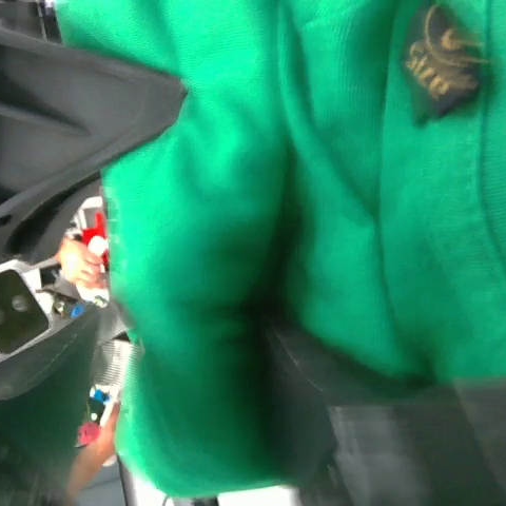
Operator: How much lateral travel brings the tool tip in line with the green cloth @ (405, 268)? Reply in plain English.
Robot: Just about 2.1 in to the right.
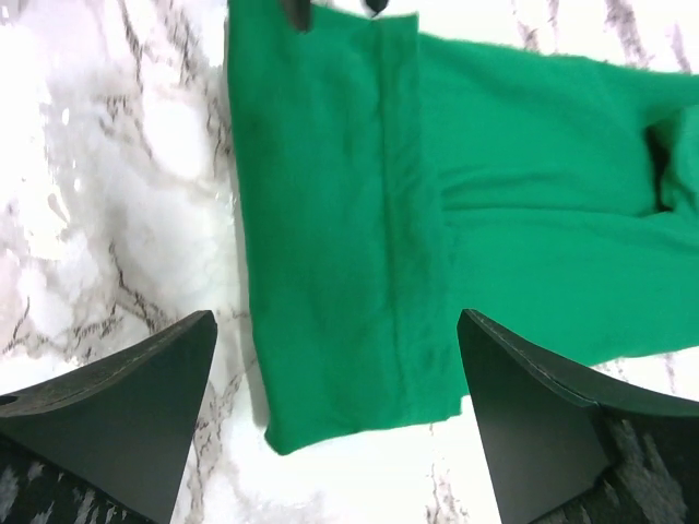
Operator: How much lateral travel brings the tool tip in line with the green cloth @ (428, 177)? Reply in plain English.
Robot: Just about 1.7 in to the right.
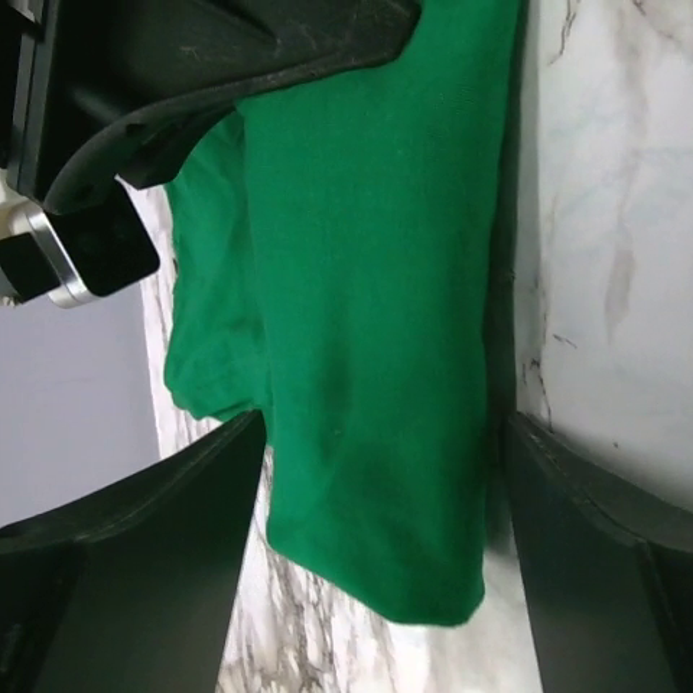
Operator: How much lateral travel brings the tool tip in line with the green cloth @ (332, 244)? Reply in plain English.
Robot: Just about 0.5 in to the left.
